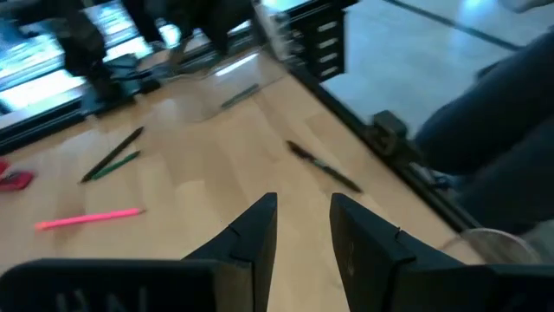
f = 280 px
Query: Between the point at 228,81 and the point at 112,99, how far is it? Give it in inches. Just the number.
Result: 10.2
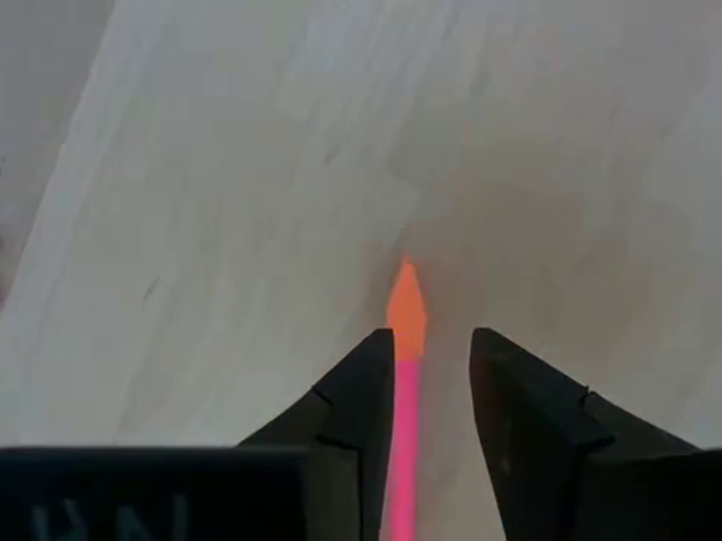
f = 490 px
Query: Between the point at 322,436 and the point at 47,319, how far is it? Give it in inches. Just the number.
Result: 5.0
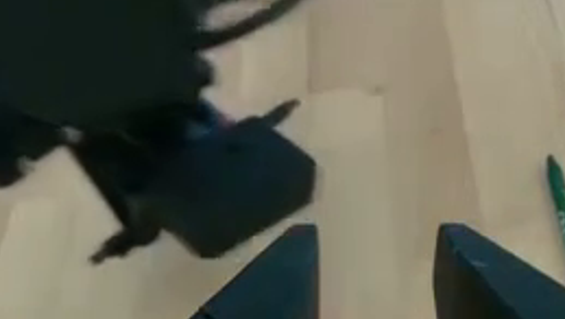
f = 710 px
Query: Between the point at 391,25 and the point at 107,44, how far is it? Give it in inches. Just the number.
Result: 12.5
